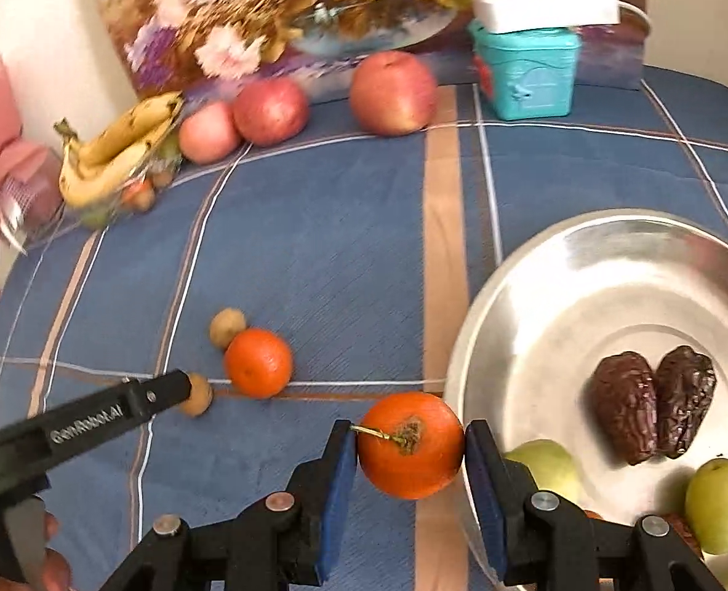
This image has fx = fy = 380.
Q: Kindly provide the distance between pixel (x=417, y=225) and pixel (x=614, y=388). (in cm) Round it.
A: Somewhere around 15 cm.
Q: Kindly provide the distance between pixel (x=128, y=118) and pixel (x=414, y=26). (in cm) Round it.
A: Somewhere around 31 cm.
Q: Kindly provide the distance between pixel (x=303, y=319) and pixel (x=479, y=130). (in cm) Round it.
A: Somewhere around 20 cm.
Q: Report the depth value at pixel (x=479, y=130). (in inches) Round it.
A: About 11 in from the camera.
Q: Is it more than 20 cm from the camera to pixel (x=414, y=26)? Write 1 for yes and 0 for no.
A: 1
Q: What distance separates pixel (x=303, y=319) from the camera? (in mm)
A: Estimated at 231 mm.
